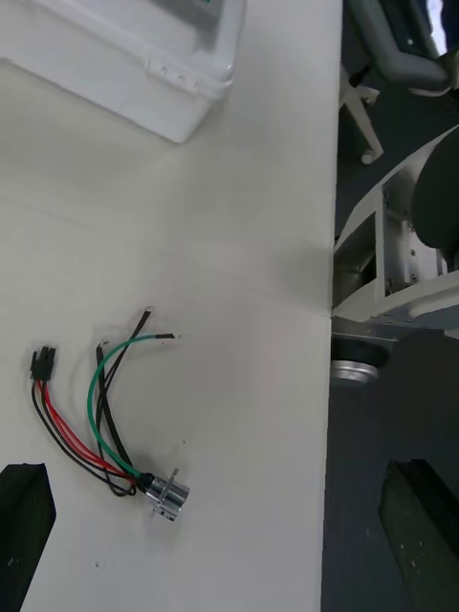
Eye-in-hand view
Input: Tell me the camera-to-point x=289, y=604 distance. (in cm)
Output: 34 cm
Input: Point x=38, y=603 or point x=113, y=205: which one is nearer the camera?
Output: point x=38, y=603
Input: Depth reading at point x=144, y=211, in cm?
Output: 38 cm
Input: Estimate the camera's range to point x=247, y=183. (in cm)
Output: 46 cm
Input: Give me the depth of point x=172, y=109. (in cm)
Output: 37 cm
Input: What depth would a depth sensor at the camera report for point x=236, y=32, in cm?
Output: 35 cm
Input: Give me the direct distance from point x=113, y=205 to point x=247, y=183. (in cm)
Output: 17 cm
